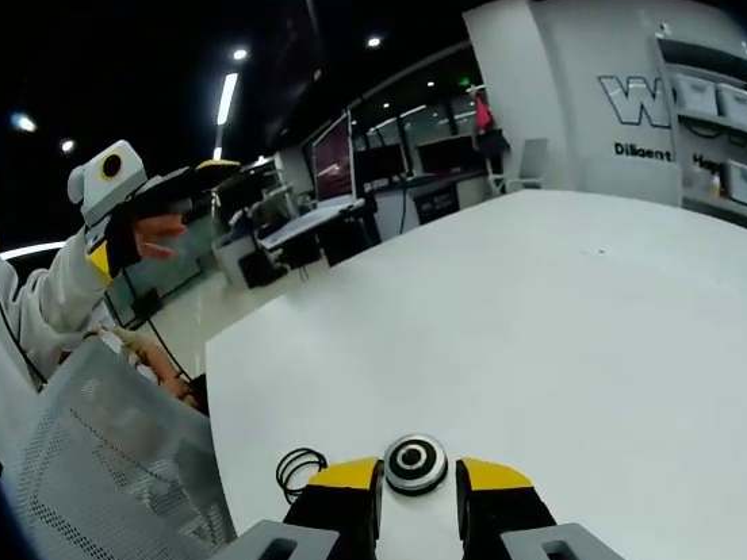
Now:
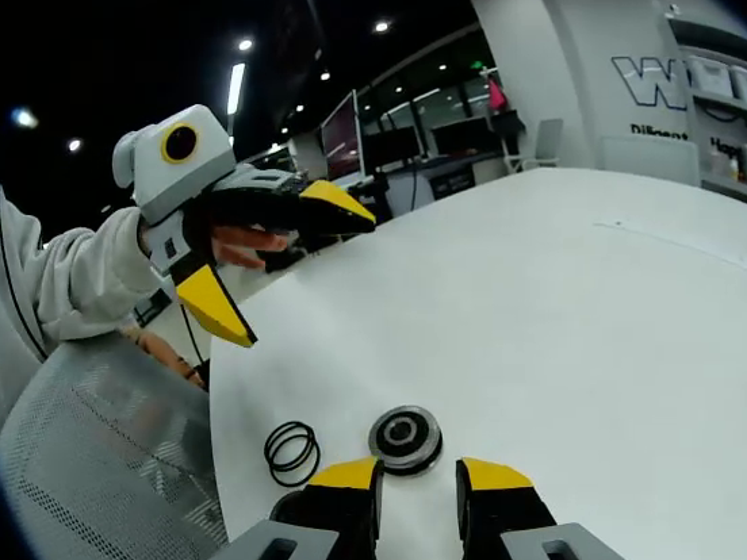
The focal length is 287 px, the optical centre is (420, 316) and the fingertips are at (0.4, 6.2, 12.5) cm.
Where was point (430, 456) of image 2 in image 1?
[438, 479]
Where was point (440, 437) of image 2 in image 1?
[446, 462]
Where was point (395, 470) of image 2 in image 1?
[405, 490]
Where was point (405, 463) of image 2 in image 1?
[415, 485]
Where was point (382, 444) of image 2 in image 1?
[394, 467]
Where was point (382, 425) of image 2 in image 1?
[394, 451]
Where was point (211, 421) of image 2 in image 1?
[215, 443]
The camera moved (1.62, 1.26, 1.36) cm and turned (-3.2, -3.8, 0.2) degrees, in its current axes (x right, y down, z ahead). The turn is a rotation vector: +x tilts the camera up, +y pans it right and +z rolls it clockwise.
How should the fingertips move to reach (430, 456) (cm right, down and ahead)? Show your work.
In image 1: (438, 479)
Lens distortion: noticeable, but triangulation still works here
Without the rotation = (438, 479) rotated by (3.2, 3.8, -0.2) degrees = (457, 459)
Shift in x = 457 − 430 = 27 px
Pixels from centre = 457 − 420 = 37 px
Depth = (focal length × move right − pixels from centre × move ahead) ÷ shift = (287 × 1.62 − 37 × 1.36) ÷ 27 = (464.94 − 50.32) ÷ 27 = 414.62 ÷ 27 = 15.4 cm
Right of the camera ≈ 0.6 cm
Down from the camera ≈ 8.2 cm
From the fingertips = (right, down, depth) − fingertips = (0.6, 8.2, 15.4) − (0.4, 6.2, 12.5) = (0.2, 2.0, 2.9) cm
Would closing now pinch that exact spot? no
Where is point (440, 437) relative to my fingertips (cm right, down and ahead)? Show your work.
In image 1: (446, 462)
Lens distortion: small
Without the rotation = (446, 462) rotated by (3.2, 3.8, -0.2) degrees = (465, 443)
Shift in x = 465 − 440 = 25 px
Pixels from centre = 465 − 420 = 45 px
Depth = (focal length × move right − pixels from centre × move ahead) ÷ shift = (287 × 1.62 − 45 × 1.36) ÷ 25 = (464.94 − 61.2) ÷ 25 = 403.74 ÷ 25 = 16.1 cm
Right of the camera ≈ 1.2 cm
Down from the camera ≈ 7.3 cm
From the fingertips = (right, down, depth) − fingertips = (1.2, 7.3, 16.1) − (0.4, 6.2, 12.5) = (0.8, 1.1, 3.6) cm
Would closing now pinch that exact spot? no
